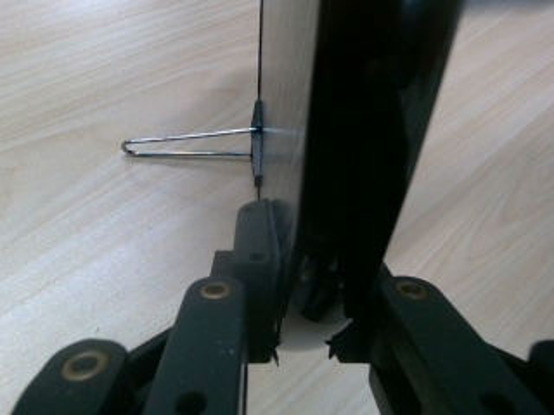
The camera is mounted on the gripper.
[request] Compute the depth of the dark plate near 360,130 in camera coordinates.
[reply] About 4.9 cm
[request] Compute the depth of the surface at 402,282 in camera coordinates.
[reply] About 7.6 cm
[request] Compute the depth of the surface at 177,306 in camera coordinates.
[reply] About 18.0 cm
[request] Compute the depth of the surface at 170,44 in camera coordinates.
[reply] About 23.5 cm
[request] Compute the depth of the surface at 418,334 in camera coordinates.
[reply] About 6.2 cm
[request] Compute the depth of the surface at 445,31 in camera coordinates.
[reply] About 4.3 cm
